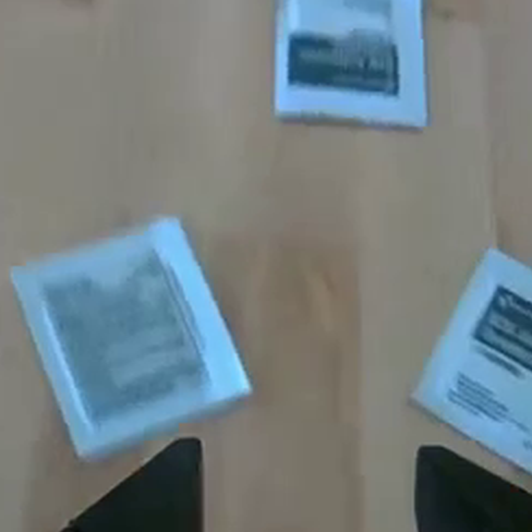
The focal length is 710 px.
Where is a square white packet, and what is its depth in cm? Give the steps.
Pixel: (140, 356)
Opposite edges: (44, 368), (214, 302)
Size in the image = sqrt((214 - 44)^2 + (368 - 302)^2) = 182 px
Actual size ≈ 5.0 cm
Depth = focal length * actual size / size in the image = 710 * 5.0 / 182 = 19.5 cm
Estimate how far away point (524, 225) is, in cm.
22.0
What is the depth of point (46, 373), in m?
0.190
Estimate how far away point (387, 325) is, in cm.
20.5
